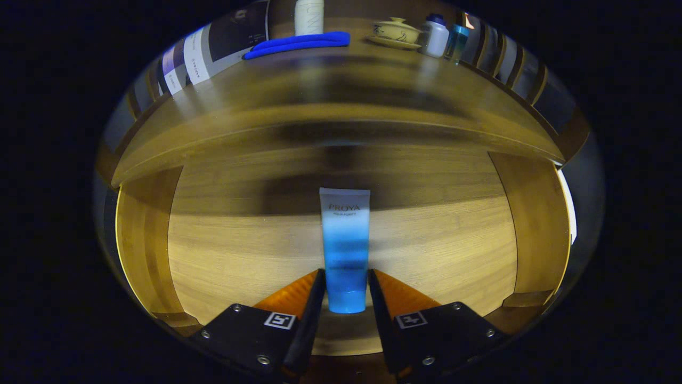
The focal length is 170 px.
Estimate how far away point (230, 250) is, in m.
0.139
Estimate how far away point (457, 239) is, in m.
0.157
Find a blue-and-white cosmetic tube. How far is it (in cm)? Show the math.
Position in the image: (346, 229)
Opposite edges: (323, 250), (368, 251)
Span in pixels = sqrt((368 - 323)**2 + (251 - 250)**2) = 45 px
Real span ~ 3.7 cm
Distance from the camera = focal length * real span / span in pixels = 170 * 3.7 / 45 = 14.0 cm
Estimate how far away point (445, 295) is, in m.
0.134
